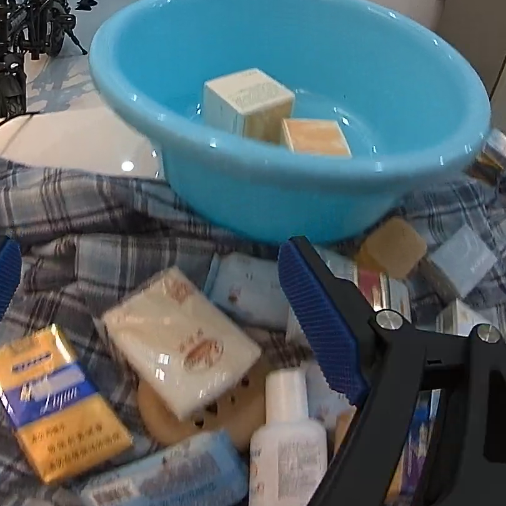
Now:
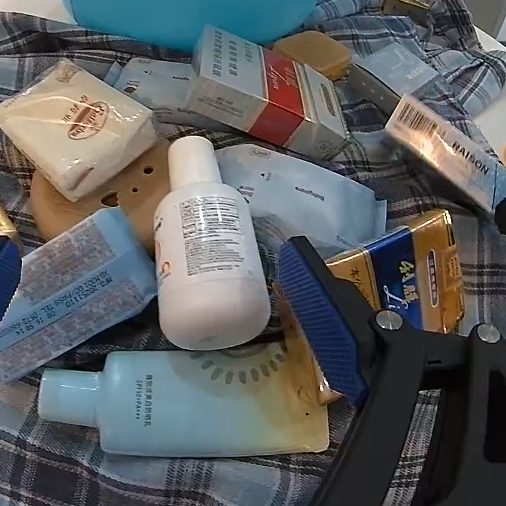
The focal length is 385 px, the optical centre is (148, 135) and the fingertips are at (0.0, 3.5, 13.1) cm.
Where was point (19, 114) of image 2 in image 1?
[132, 332]
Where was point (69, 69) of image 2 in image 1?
[180, 286]
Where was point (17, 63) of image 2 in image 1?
[120, 254]
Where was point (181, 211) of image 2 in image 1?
[278, 451]
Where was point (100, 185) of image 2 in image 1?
[207, 404]
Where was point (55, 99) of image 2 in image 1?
[169, 325]
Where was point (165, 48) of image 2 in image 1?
[264, 244]
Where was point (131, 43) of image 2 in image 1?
[232, 237]
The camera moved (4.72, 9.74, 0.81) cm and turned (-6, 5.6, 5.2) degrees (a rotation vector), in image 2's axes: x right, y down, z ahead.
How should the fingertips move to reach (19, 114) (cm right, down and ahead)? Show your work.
In image 1: (132, 332)
Lens distortion: too large to triangulate
Estimated depth: about 18.7 cm
Right of the camera: about -6.6 cm
Down from the camera: about -1.1 cm
Offset = (right, down, depth) - fingertips = (-6.6, -1.1, 18.7) - (0.0, 3.5, 13.1) = (-6.6, -4.6, 5.6) cm
If I closed now, would that point be between the fingertips? no
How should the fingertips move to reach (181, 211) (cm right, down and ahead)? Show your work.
In image 1: (278, 451)
Lens distortion: too large to triangulate
Estimated depth: about 13.7 cm
Right of the camera = (x - centre x) * depth / focal length = (181 - 148) * 13.7 / 385 = 1.2 cm
Down from the camera = (y - centre y) * depth / focal length = (211 - 135) * 13.7 / 385 = 2.7 cm
Offset = (right, down, depth) - fingertips = (1.2, 2.7, 13.7) - (0.0, 3.5, 13.1) = (1.2, -0.8, 0.6) cm
If I closed now, would that point be between the fingertips? maybe
